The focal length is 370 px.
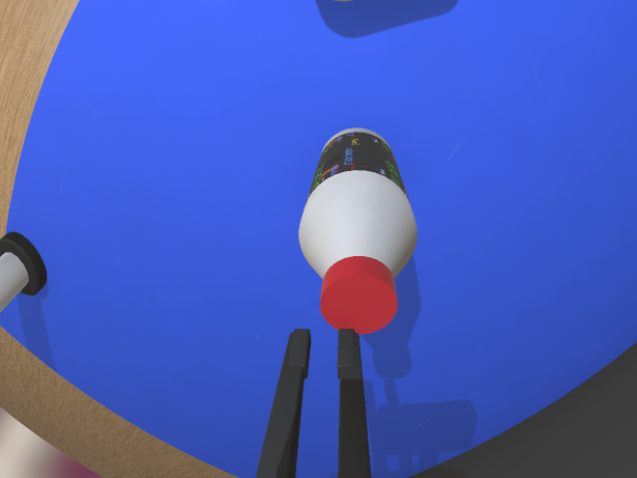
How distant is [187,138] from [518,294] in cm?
35.7

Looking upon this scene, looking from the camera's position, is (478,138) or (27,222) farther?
(27,222)

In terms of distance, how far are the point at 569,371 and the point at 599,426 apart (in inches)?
3.77

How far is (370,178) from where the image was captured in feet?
0.575

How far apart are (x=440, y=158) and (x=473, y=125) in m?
0.039

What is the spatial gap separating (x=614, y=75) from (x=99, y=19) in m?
0.454

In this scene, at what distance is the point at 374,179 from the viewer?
175 millimetres

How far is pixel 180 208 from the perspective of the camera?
326 mm

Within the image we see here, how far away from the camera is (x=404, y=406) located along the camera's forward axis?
1.462 ft

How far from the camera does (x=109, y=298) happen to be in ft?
1.300

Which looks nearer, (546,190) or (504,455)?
(546,190)

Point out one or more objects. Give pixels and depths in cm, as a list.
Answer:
- bottle (357, 230): 15.4 cm

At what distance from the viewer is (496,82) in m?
0.245

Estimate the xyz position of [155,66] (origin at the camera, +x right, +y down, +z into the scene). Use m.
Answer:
(-0.138, -0.143, 0.262)

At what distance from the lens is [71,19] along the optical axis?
24.0cm

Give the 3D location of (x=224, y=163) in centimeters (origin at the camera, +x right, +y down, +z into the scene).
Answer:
(-8.1, -6.4, 30.1)

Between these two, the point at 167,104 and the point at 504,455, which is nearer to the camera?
the point at 167,104

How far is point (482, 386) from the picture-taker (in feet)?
1.368
